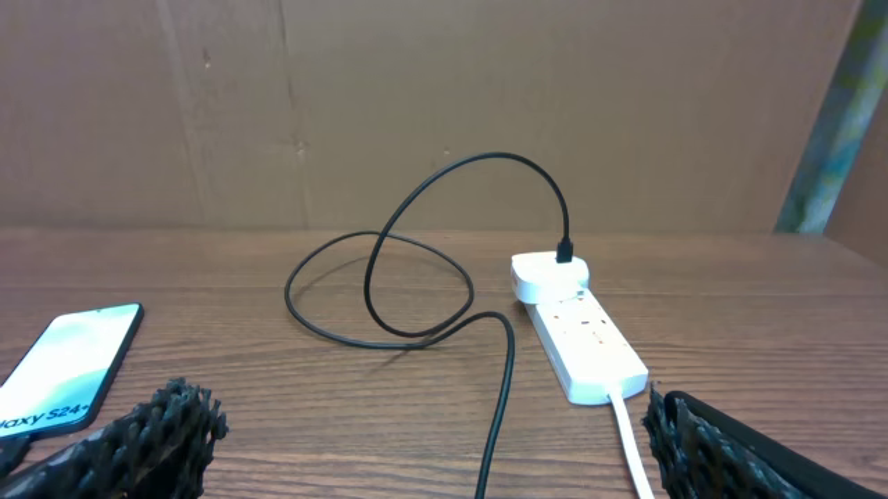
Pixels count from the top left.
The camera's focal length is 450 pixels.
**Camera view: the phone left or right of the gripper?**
left

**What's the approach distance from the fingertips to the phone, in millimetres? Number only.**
193

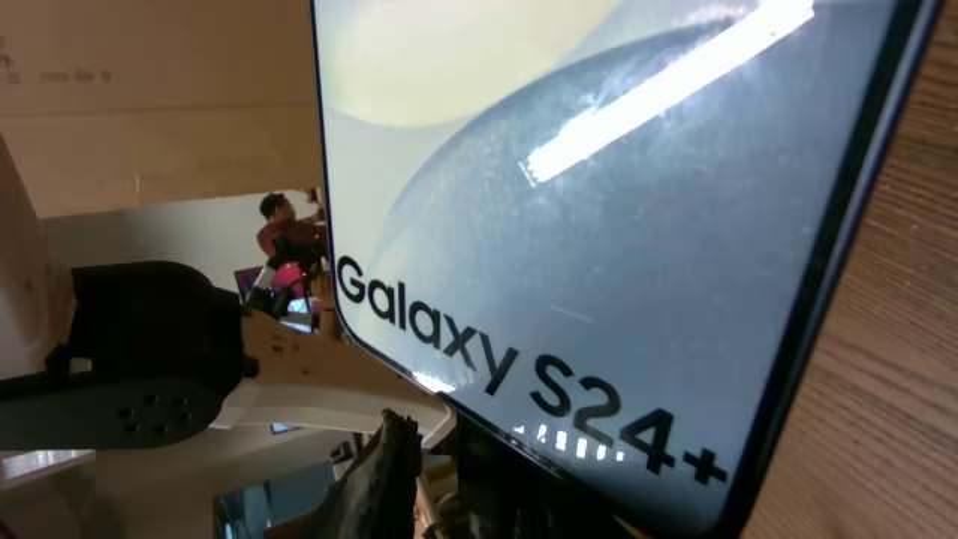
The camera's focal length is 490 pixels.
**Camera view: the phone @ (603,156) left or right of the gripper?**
right

